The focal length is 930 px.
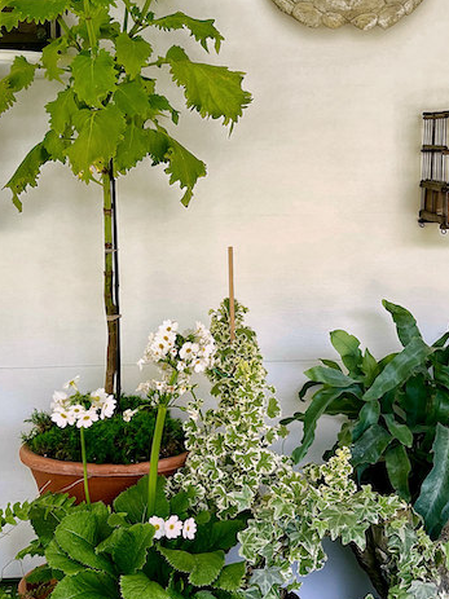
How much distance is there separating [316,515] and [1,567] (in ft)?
2.35

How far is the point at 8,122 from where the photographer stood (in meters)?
1.71

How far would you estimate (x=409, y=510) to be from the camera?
1483mm

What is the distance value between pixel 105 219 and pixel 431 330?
67 centimetres

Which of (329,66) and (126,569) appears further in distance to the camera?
(329,66)

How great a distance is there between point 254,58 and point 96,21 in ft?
1.30

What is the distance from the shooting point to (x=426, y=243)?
179cm

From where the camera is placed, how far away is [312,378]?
5.24 ft

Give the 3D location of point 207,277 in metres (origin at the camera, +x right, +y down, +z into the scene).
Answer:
(-0.03, -0.04, 1.76)

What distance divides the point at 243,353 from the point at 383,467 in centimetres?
33

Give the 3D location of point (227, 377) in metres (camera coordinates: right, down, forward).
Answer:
(0.00, 0.12, 1.48)

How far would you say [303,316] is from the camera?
1.78m

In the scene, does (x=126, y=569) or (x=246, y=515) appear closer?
(x=126, y=569)

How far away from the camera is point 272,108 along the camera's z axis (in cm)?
174

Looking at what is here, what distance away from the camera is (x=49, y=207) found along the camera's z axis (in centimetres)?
173

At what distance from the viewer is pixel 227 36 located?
1.72 meters

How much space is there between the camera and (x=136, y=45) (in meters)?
1.41

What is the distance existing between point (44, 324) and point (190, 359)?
0.42 m

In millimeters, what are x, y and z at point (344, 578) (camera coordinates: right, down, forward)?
(229, 533, 1804)

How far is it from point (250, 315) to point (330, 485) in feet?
1.65
